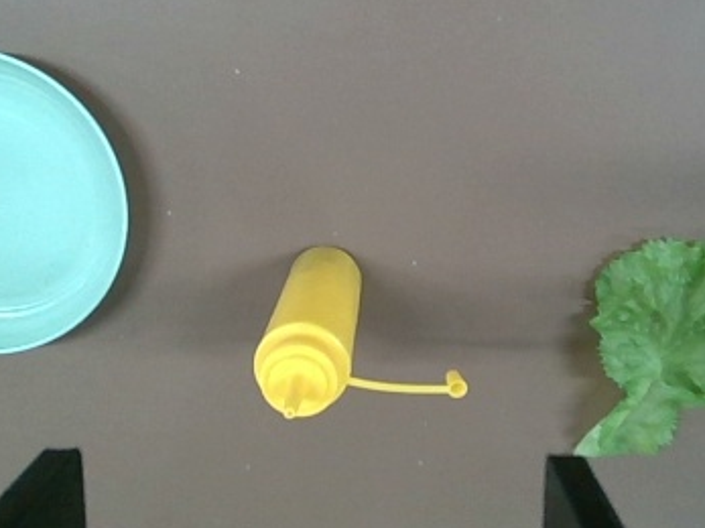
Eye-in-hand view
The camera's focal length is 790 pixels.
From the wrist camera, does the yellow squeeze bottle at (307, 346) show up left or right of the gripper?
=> left
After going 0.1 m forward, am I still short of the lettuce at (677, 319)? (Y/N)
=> Y
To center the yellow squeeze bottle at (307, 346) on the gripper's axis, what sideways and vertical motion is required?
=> left: 0.018 m; down: 0.040 m
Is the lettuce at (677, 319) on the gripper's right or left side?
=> right
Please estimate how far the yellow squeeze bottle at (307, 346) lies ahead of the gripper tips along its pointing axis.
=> about 0.205 m
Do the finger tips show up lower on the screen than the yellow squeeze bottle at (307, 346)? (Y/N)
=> Y
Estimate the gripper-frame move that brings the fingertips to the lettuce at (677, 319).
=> right: 0.213 m; down: 0.068 m; forward: 0.341 m
